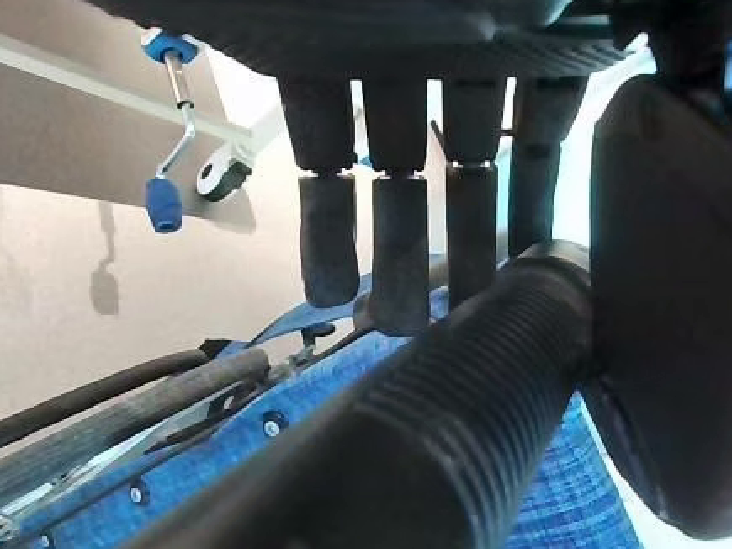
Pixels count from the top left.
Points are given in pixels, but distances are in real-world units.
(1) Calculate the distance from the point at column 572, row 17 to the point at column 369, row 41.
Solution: 2.6 cm.
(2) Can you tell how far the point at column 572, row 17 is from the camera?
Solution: 5.8 cm.
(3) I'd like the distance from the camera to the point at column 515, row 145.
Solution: 13.2 cm.
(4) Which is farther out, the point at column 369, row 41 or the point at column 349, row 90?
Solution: The point at column 349, row 90.
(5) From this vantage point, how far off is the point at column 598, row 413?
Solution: 7.7 cm.
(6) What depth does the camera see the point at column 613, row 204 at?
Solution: 6.0 cm.
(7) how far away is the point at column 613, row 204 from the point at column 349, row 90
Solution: 8.6 cm.
